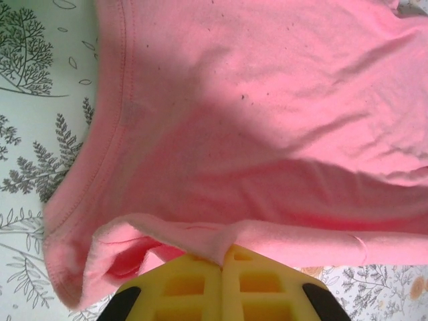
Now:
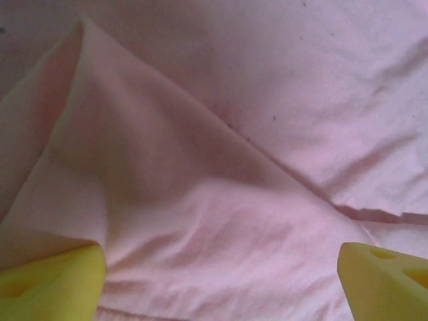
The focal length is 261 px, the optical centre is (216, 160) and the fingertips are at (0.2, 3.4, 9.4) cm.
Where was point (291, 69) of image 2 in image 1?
[279, 66]
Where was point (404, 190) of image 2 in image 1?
[358, 152]
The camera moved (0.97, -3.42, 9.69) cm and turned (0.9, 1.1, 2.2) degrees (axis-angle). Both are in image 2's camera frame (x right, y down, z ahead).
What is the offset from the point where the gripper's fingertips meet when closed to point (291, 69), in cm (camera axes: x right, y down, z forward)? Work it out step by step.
In image 1: (279, 66)
Lens distortion: small
Without the rotation = (279, 66) rotated by (-0.9, -1.1, -2.2) degrees = (270, 69)
Parallax in x = 270 − 291 = -21 px
Pixels from centre = 270 − 216 = 54 px
Depth = (focal length × move right − pixels from centre × move ahead) ÷ parallax = (261 × 0.97 − 54 × 9.69) ÷ (-21) = (253.17 − 523.26) ÷ (-21) = -270.09 ÷ (-21) = 12.9 cm
Right of the camera = (x − centre x) × depth ÷ focal length = (291 − 216) × 12.9 ÷ 261 = 3.7 cm
Down from the camera = (y − centre y) × depth ÷ focal length = (69 − 160) × 12.9 ÷ 261 = -4.5 cm
From the fingertips = (right, down, depth) − fingertips = (3.7, -4.5, 12.9) − (0.2, 3.4, 9.4) = (3.5, -7.9, 3.5) cm
Between the fingers? no
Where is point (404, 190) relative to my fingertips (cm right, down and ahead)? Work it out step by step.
In image 1: (358, 152)
Lens distortion: small
Without the rotation = (358, 152) rotated by (-0.9, -1.1, -2.2) degrees = (351, 151)
Parallax in x = 351 − 404 = -53 px
Pixels from centre = 351 − 216 = 135 px
Depth = (focal length × move right − pixels from centre × move ahead) ÷ parallax = (261 × 0.97 − 135 × 9.69) ÷ (-53) = (253.17 − 1308.15) ÷ (-53) = -1054.98 ÷ (-53) = 19.9 cm
Right of the camera ≈ 14.5 cm
Down from the camera ≈ 2.3 cm
From the fingertips = (right, down, depth) − fingertips = (14.5, 2.3, 19.9) − (0.2, 3.4, 9.4) = (14.3, -1.1, 10.5) cm
Between the fingers? no
